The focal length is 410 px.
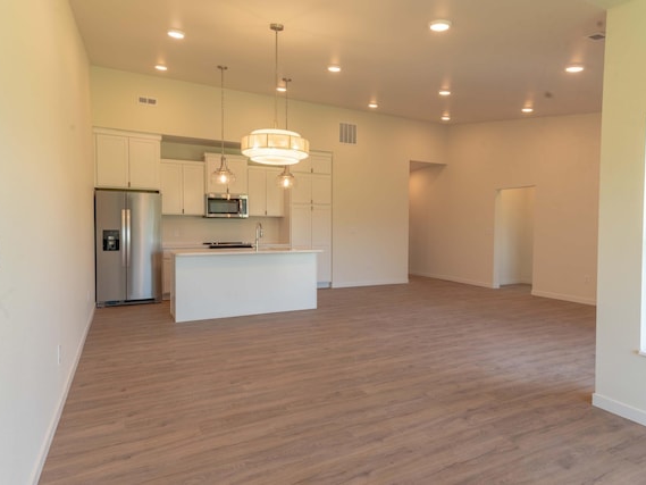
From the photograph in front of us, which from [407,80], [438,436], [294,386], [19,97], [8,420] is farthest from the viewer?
[407,80]

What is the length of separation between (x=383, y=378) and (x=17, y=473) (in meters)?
2.52

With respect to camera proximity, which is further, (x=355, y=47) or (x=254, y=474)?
(x=355, y=47)

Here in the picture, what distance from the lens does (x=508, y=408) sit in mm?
2971

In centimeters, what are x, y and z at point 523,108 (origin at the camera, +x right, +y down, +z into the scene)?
(354, -236, 720)

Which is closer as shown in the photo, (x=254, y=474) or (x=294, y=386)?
(x=254, y=474)

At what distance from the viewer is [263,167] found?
777cm

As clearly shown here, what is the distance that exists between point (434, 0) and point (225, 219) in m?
5.34

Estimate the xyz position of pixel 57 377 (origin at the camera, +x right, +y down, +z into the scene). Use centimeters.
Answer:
(-180, 92, 276)

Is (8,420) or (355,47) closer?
(8,420)

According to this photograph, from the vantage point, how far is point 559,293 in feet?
24.6

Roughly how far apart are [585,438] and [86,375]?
12.4ft

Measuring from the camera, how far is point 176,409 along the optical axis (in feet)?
9.44

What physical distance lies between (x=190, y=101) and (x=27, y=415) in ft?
19.0

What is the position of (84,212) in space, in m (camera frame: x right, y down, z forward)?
(-2.91, -0.36, 4.98)

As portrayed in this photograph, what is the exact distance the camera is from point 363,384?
132 inches

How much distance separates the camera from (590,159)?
6.95 metres

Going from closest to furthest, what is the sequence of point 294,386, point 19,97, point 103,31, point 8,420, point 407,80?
point 8,420 → point 19,97 → point 294,386 → point 103,31 → point 407,80

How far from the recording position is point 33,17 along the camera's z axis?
7.85 ft

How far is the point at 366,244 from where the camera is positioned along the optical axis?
28.3 ft

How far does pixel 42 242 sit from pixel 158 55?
386 cm

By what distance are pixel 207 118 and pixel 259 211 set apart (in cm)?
191

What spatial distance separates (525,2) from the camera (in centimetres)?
371
